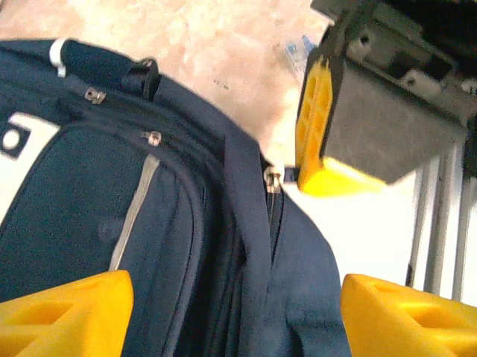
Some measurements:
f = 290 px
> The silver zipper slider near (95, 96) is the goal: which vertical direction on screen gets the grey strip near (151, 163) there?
Up.
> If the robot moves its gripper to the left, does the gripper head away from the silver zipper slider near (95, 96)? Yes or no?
No.
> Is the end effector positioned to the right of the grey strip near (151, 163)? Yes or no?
Yes.
